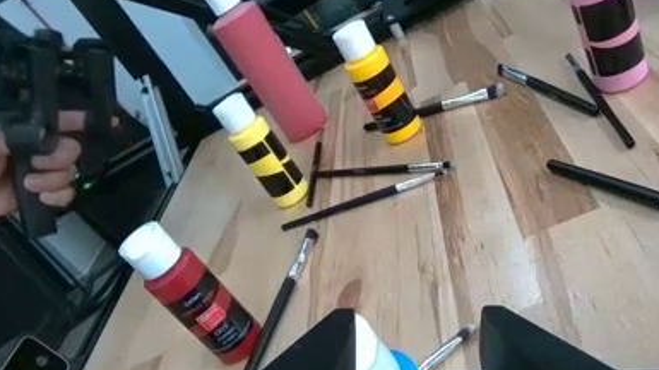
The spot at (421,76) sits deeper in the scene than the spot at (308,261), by 15.3 centimetres.
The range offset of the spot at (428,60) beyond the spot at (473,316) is 30.4 centimetres.
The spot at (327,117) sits 60.7 centimetres from the camera.
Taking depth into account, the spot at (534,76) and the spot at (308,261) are 23.0 centimetres apart.
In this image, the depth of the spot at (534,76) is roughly 43.6 centimetres.
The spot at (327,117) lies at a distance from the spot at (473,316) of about 36.8 centimetres.
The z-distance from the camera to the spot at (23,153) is 42.3 centimetres.
